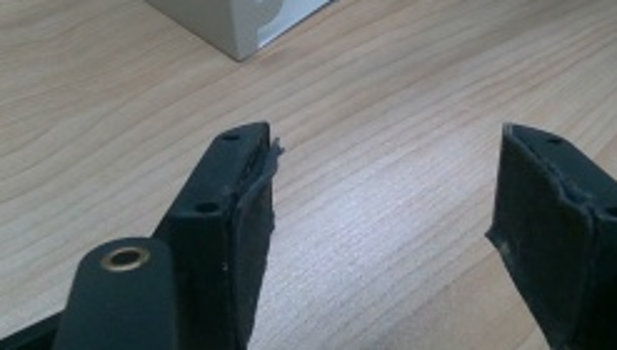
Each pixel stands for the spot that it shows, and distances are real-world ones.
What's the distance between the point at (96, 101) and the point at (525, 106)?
approx. 5.9 inches

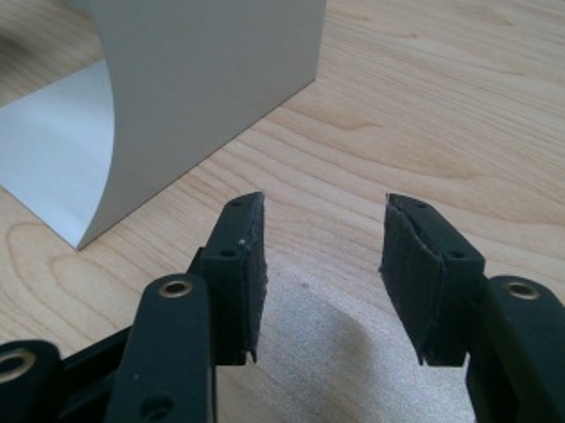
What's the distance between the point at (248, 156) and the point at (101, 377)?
approx. 4.3 inches

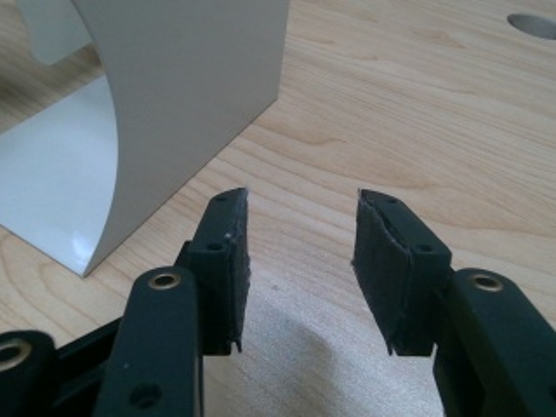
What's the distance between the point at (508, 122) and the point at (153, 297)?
approx. 9.0 inches

